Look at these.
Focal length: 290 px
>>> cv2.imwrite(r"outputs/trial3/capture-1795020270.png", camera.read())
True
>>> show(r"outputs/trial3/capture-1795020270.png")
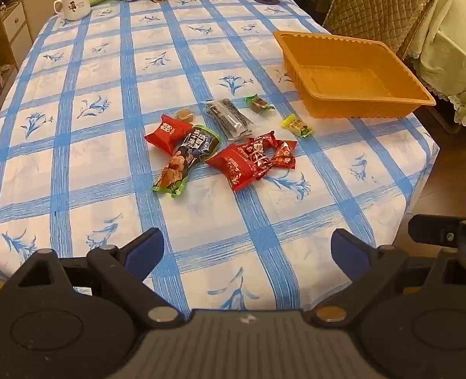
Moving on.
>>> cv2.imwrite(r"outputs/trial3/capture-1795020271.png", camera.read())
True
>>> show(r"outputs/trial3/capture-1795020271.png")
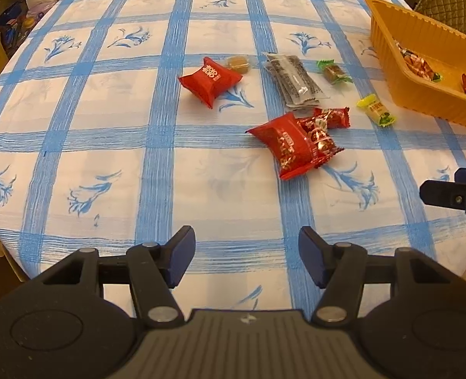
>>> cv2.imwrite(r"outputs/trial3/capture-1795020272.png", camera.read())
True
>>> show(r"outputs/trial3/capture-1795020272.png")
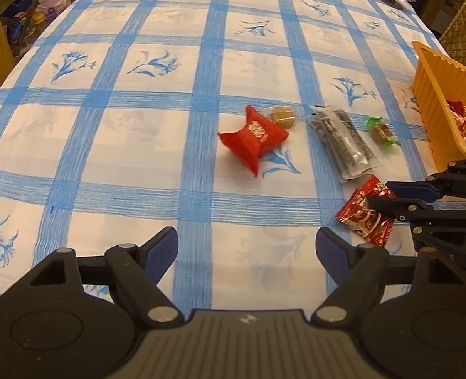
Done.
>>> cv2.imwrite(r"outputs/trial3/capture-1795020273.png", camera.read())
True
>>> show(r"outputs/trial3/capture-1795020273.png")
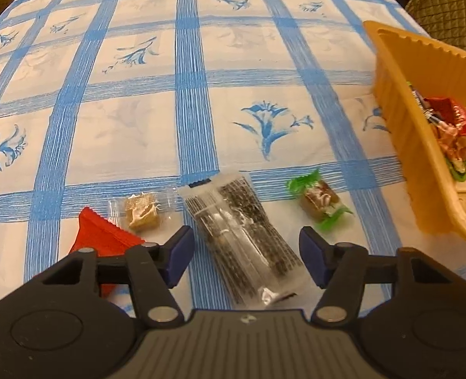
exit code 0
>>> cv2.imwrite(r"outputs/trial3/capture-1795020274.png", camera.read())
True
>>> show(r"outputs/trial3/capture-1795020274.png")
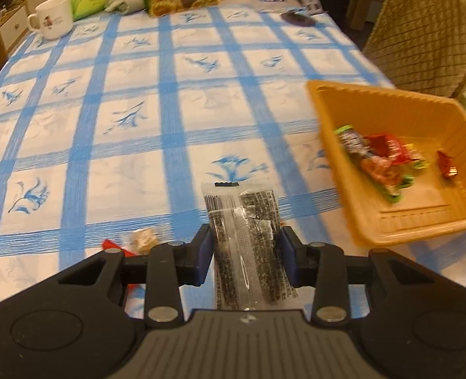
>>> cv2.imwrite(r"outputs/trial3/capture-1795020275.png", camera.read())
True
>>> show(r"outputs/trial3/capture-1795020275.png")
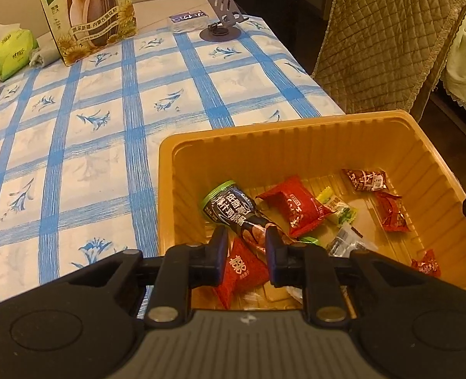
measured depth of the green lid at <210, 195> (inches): 11.0
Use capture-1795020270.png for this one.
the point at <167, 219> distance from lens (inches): 12.9
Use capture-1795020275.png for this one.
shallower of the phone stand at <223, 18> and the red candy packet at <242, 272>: red candy packet
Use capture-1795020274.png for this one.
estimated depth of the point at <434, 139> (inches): 14.7
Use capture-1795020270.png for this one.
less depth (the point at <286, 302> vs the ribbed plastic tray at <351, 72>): point at <286, 302>
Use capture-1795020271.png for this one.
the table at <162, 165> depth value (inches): 9.8
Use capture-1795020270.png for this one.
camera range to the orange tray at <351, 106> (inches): 16.6
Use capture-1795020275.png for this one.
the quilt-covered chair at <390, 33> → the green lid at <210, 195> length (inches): 27.3
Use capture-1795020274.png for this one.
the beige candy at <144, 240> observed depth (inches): 9.9
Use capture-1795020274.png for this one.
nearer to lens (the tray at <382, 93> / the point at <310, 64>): tray at <382, 93>
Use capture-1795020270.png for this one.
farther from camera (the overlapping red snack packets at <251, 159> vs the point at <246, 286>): overlapping red snack packets at <251, 159>
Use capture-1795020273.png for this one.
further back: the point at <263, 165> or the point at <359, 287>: point at <263, 165>
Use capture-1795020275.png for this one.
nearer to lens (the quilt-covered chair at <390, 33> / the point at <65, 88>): point at <65, 88>
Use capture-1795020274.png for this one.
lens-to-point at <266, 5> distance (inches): 23.3
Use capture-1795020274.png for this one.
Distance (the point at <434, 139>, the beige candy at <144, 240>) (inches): 17.3
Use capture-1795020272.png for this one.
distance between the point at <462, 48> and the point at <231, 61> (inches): 39.0
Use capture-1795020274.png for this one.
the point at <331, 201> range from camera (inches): 11.8
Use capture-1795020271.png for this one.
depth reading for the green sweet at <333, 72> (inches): 12.1
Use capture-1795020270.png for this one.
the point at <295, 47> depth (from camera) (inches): 20.0
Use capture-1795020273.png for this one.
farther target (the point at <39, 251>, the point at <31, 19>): point at <31, 19>
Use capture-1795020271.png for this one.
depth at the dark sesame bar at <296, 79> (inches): 11.1
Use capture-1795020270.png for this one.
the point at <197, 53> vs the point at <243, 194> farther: point at <197, 53>
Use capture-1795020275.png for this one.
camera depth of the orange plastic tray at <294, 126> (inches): 10.6
